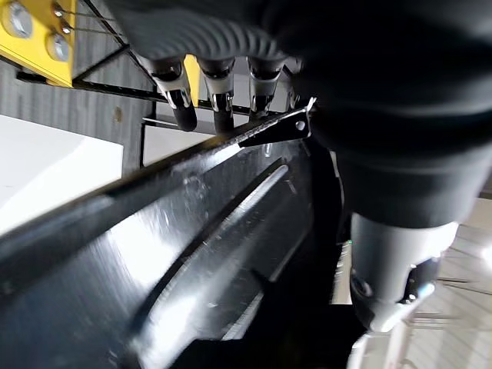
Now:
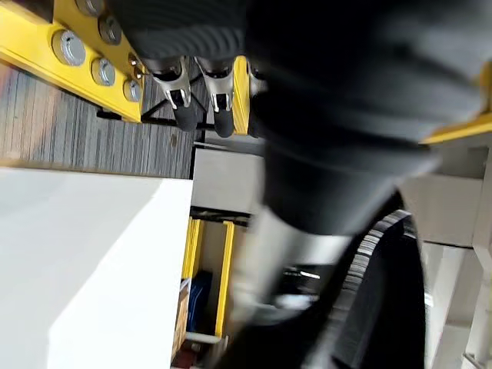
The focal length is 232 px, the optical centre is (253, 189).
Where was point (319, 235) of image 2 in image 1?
moved
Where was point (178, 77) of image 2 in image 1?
on the gripper
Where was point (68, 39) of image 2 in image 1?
out of view
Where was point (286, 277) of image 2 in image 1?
moved
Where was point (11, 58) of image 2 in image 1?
out of view
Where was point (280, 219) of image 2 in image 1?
moved
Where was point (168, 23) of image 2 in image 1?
on the gripper
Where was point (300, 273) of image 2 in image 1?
moved
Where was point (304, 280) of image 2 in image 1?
moved
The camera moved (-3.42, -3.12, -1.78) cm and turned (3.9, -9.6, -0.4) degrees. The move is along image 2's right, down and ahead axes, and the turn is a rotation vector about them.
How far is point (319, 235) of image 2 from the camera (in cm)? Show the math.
Same point in image 1: it moved, so can't triangulate
Estimated depth ≈ 10.6 cm
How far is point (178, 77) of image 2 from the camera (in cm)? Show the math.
Same point in image 1: it moves with the camera, so can't triangulate
Estimated depth ≈ 11.6 cm
